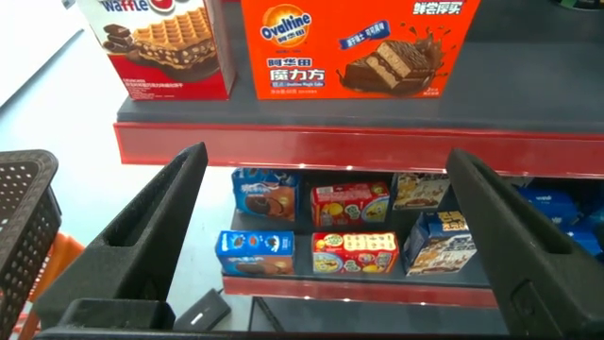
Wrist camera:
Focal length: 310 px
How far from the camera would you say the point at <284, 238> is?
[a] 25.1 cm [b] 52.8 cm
[b]
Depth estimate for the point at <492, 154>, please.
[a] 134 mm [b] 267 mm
[b]
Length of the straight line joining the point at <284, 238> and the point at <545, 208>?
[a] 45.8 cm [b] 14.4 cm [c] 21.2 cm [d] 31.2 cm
[a]
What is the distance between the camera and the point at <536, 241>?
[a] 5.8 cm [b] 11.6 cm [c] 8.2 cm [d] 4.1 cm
[c]
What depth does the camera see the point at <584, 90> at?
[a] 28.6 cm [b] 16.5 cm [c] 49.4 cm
[a]
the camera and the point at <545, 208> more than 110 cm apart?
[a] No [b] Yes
[a]
